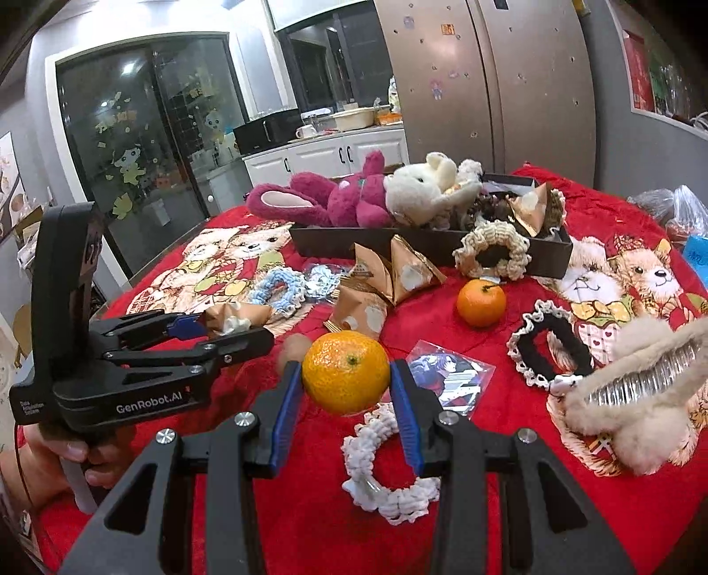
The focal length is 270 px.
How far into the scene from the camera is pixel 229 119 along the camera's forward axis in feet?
5.907

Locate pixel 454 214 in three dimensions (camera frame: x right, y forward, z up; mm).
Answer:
(107, 247, 80)

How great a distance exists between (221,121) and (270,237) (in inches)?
81.41

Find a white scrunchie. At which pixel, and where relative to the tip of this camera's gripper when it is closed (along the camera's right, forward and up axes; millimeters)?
(389, 478), offset (22, -6, -64)

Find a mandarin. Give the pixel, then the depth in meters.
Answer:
[346, 373], 0.105 meters

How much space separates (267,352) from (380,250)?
16.7 centimetres

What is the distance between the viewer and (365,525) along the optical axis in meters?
0.104

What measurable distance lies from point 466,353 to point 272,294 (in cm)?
20.2

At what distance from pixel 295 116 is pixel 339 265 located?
79.38 inches

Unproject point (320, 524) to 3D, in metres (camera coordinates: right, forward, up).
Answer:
(-0.014, 0.108, -0.125)

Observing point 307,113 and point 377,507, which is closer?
point 377,507

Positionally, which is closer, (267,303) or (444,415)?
(444,415)

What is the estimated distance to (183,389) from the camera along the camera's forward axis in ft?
0.331

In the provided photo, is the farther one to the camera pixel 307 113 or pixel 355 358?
pixel 307 113

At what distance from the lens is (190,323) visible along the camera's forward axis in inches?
7.16

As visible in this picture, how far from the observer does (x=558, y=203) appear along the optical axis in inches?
8.14

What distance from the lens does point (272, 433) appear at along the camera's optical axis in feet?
0.235

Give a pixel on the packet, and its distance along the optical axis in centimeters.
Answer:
[234,315], 16.7 centimeters

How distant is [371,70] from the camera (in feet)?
4.902

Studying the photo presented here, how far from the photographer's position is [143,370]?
0.327 feet
